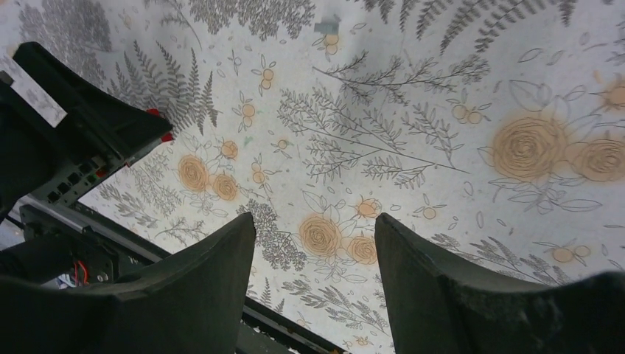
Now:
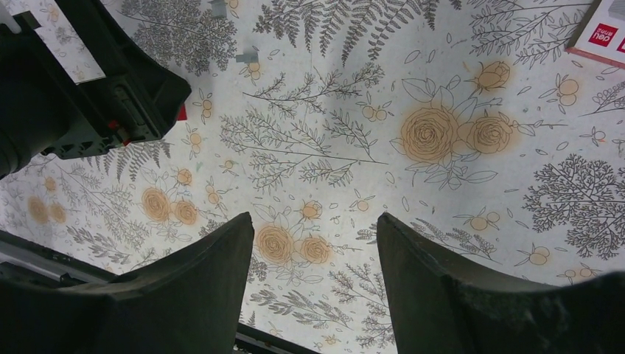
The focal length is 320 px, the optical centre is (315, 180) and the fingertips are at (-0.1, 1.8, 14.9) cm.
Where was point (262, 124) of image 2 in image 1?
[330, 106]
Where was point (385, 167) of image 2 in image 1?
[465, 176]
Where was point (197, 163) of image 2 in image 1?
[246, 137]
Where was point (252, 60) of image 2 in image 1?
[330, 31]
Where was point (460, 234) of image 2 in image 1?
[536, 262]
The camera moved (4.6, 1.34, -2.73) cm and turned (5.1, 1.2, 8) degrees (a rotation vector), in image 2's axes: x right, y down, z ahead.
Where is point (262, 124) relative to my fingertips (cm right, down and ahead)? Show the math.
In image 1: (330, 106)
Lens distortion: small
Without the rotation = (330, 106) rotated by (-5.1, -1.2, -8) degrees = (315, 135)
Shift in x = 315 - 262 = 53 px
Pixels from centre = 315 - 315 = 0 px
Depth = (focal length * move right - pixels from centre * move ahead) / shift = (320 * 4.6 - 0 * (-2.73)) / 53 = (1472 - 0) / 53 = 1472 / 53 = 27.8 cm
Right of the camera = (x - centre x) * depth / focal length = (262 - 315) * 27.8 / 320 = -4.6 cm
Down from the camera = (y - centre y) * depth / focal length = (124 - 180) * 27.8 / 320 = -4.9 cm
Offset = (right, down, depth) - fingertips = (-4.6, -4.9, 27.8) - (-0.1, 1.8, 14.9) = (-4.5, -6.7, 12.9) cm
Would the fingertips close on that exact spot? no
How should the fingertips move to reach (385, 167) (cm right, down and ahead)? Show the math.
In image 1: (465, 176)
Lens distortion: small
Without the rotation = (465, 176) rotated by (-5.1, -1.2, -8) degrees = (457, 184)
Shift in x = 457 - 385 = 72 px
Pixels from centre = 457 - 315 = 142 px
Depth = (focal length * move right - pixels from centre * move ahead) / shift = (320 * 4.6 - 142 * (-2.73)) / 72 = (1472 - (-387.66)) / 72 = 1859.66 / 72 = 25.8 cm
Right of the camera = (x - centre x) * depth / focal length = (385 - 315) * 25.8 / 320 = 5.6 cm
Down from the camera = (y - centre y) * depth / focal length = (167 - 180) * 25.8 / 320 = -1.0 cm
Offset = (right, down, depth) - fingertips = (5.6, -1.0, 25.8) - (-0.1, 1.8, 14.9) = (5.7, -2.8, 10.9) cm
Would the fingertips close on that exact spot? no
